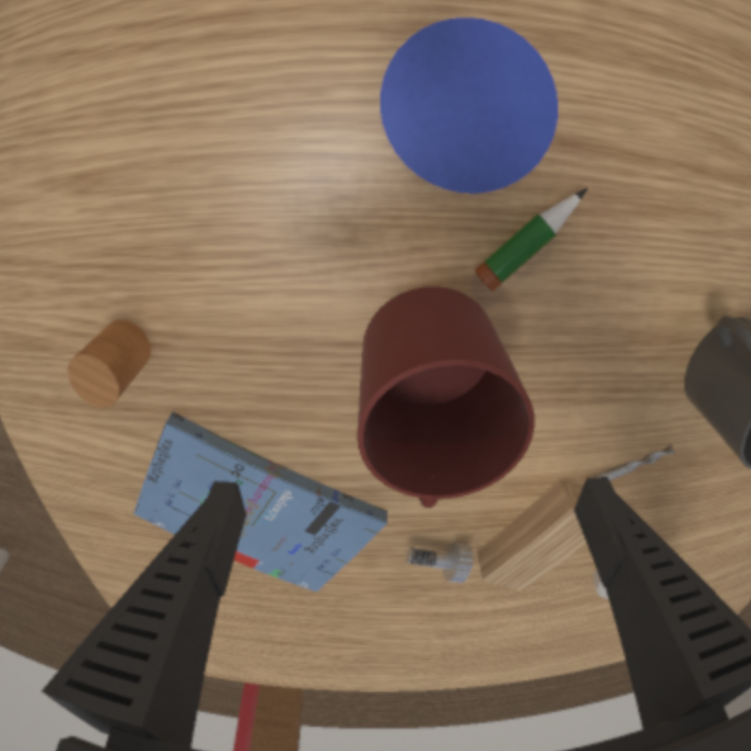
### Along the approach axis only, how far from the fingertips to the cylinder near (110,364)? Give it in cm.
Roughly 13.3cm ahead of the tips.

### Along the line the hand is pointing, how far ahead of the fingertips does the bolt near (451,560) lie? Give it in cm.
15.9cm from the fingertips.

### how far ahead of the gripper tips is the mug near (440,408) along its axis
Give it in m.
0.173m more.

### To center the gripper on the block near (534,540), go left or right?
Hmm, right.

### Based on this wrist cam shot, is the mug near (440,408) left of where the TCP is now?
No.

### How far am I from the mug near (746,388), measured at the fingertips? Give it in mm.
Around 278mm, I'd say.

